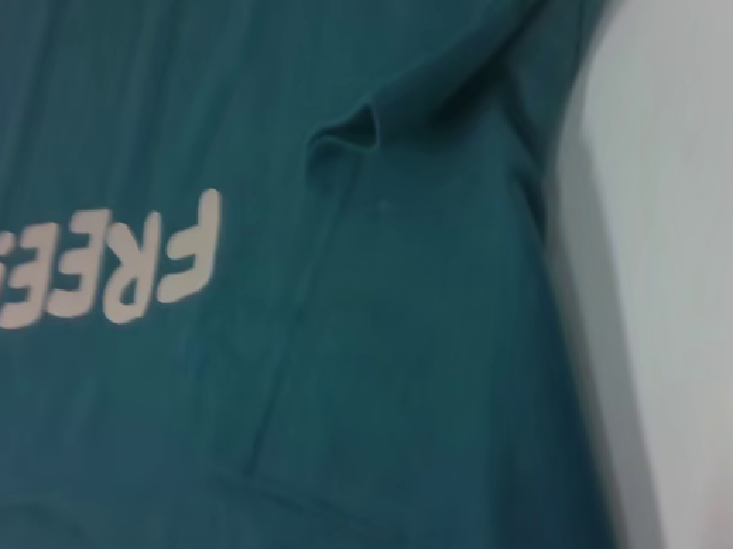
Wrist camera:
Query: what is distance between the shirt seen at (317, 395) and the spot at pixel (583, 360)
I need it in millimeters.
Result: 93 mm
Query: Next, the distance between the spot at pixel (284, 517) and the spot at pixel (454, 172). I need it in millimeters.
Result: 127 mm
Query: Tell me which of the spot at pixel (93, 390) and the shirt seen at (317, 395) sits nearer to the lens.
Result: The shirt seen at (317, 395)
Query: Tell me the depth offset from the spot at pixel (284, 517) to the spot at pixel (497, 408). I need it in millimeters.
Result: -38 mm
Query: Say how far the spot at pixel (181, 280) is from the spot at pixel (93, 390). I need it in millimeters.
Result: 64 mm
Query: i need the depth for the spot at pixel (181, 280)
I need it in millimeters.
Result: 356 mm
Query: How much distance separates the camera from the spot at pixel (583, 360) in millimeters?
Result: 246 mm
